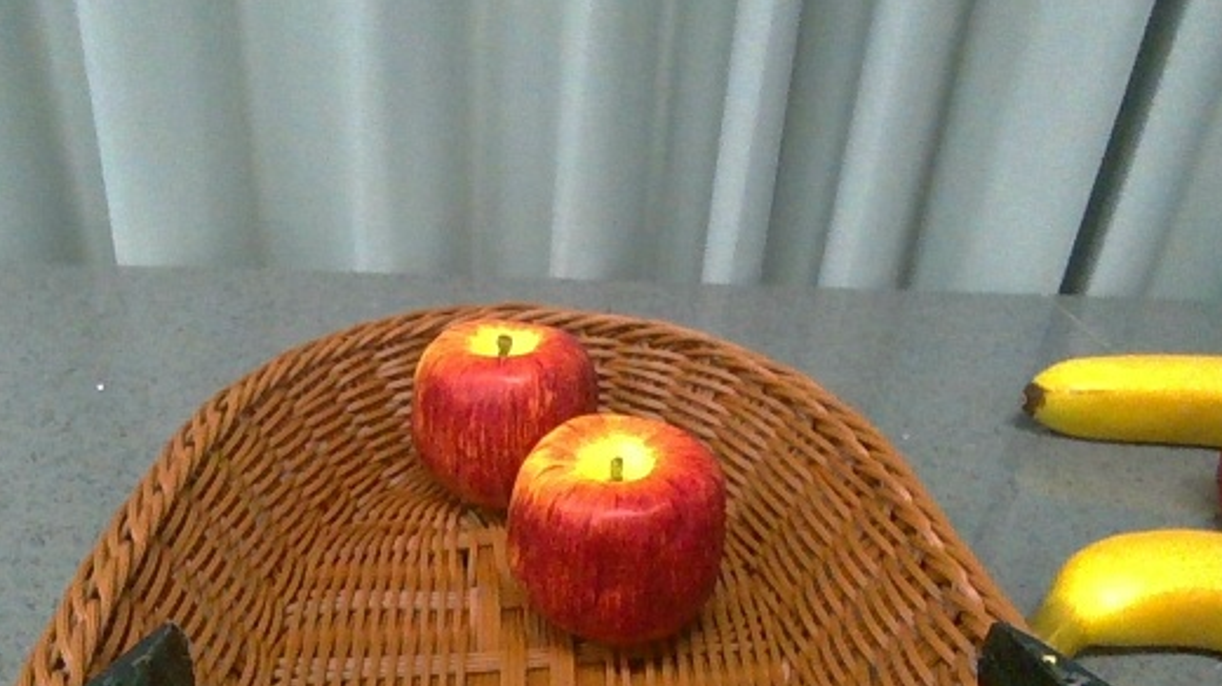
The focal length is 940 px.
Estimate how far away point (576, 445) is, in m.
0.298
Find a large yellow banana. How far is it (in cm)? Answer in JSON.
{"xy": [1136, 398], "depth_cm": 44.3}
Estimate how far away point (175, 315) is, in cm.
57.8
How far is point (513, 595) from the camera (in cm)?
33.0
